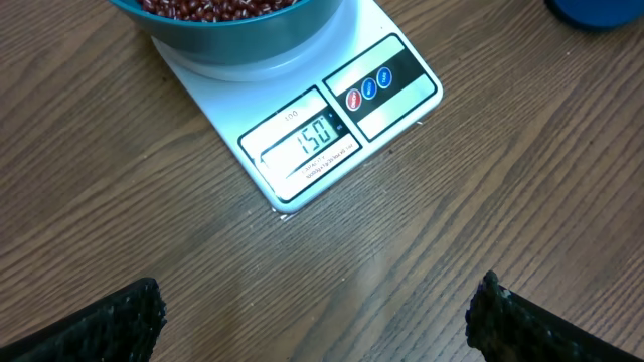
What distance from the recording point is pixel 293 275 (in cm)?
22.3

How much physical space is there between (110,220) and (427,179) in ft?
0.745

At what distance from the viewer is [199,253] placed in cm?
22.3

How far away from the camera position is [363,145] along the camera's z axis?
229 millimetres

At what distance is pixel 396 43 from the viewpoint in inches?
9.48

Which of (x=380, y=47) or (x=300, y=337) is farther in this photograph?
(x=380, y=47)

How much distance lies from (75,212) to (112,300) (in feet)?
0.634

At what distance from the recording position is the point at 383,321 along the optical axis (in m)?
0.218

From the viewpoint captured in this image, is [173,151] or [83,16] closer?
[173,151]

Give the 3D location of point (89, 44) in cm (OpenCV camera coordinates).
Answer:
(-18.4, -10.8, 25.4)

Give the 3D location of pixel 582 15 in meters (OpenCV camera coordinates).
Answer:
(0.211, -0.136, 0.263)

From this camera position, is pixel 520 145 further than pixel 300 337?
Yes

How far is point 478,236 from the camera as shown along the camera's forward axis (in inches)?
9.17

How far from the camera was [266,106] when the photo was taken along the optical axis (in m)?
0.226

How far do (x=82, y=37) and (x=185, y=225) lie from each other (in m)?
0.175

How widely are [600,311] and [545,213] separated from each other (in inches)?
2.90

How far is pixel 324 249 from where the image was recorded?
227mm

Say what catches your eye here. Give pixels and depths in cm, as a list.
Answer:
- bowl (252,40): 16.9 cm
- scale (392,91): 23.6 cm
